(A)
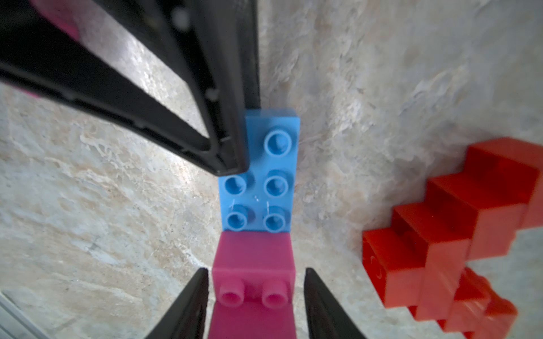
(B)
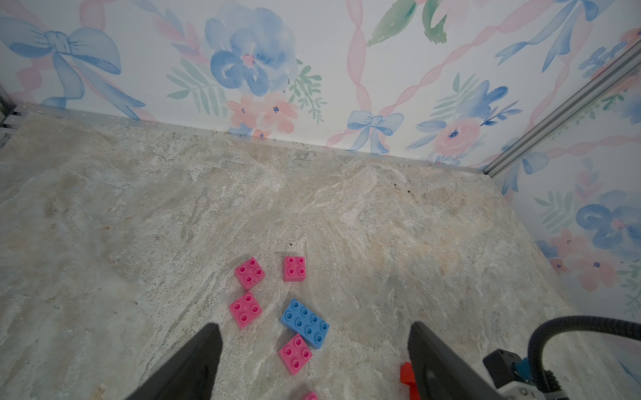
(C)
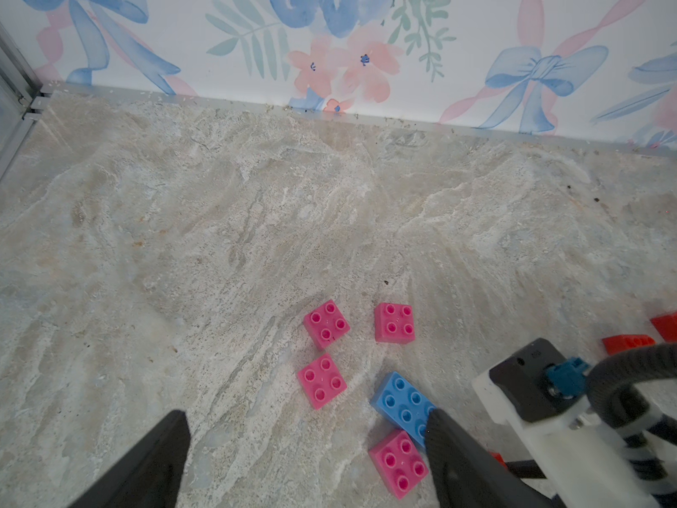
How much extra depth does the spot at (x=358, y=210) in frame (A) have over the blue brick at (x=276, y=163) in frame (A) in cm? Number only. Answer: 5.5
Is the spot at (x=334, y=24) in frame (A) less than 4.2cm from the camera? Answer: Nope
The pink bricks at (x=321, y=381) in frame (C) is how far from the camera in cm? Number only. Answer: 23.7
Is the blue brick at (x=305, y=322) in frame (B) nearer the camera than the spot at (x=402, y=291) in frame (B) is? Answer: Yep
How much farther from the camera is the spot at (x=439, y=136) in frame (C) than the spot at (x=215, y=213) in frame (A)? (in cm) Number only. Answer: 30.1
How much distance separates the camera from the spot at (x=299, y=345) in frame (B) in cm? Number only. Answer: 28.7
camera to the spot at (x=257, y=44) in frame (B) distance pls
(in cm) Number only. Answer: 38.2
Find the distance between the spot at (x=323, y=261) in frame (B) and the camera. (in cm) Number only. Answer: 38.7
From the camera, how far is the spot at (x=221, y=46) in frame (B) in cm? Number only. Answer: 37.5
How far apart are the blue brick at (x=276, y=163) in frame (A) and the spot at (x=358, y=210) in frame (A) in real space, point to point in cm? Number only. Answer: 8.6
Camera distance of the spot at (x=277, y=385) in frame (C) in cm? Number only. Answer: 24.6
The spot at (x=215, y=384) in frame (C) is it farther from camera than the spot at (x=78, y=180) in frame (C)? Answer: Nope
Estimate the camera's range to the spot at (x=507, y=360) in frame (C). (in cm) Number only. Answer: 17.9
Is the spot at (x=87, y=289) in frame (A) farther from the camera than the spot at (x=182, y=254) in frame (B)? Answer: Nope
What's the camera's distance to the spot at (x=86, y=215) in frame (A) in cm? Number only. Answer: 13.8
